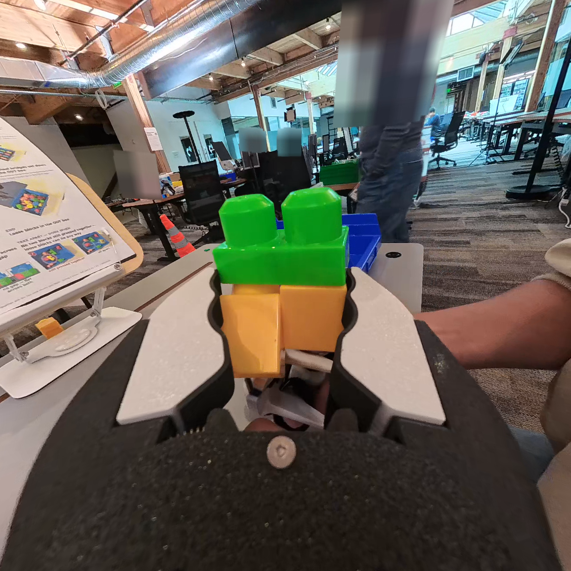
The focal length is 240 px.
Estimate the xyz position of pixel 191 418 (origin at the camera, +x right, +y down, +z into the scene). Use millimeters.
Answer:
(-25, 36, 65)

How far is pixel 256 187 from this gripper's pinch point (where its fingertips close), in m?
3.73

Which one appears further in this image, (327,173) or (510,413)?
(327,173)

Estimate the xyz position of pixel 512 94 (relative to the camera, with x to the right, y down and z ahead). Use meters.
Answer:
(4.686, -3.955, 4.951)

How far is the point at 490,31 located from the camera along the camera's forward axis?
15.543 ft

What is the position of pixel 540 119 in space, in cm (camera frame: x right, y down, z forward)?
(334.5, -217.6, 313.9)

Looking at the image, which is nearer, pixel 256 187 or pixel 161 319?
pixel 161 319

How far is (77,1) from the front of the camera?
307.5 centimetres

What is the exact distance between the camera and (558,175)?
3.15 meters

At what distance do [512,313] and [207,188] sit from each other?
3090 millimetres

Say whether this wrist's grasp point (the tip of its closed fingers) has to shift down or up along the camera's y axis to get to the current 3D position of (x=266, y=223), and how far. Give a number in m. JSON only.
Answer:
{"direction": "up", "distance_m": 0.019}

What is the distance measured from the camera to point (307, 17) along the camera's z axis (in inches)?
129.45

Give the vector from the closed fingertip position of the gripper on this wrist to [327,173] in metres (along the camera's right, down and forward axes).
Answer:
(0.304, -0.790, 1.567)

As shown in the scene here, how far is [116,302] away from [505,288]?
2.02 metres

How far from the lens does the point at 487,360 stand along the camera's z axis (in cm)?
24.7

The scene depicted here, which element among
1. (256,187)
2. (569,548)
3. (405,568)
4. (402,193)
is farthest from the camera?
(256,187)

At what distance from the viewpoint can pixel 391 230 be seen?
137.7 cm

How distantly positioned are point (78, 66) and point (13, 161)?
21.327 ft

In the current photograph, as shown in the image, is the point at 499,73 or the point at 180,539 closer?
the point at 180,539

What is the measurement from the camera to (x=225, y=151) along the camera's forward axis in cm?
401.4

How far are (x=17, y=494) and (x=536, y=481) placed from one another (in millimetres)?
595

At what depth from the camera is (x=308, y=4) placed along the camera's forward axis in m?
3.18

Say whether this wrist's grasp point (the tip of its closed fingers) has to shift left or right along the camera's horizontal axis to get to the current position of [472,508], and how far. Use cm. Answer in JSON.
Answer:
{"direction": "right", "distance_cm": 3.4}

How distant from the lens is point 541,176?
3256 millimetres

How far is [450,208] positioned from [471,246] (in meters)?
1.18

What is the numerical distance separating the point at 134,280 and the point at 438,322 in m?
3.14

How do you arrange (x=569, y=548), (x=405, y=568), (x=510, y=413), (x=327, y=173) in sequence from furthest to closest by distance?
(x=327, y=173)
(x=510, y=413)
(x=569, y=548)
(x=405, y=568)
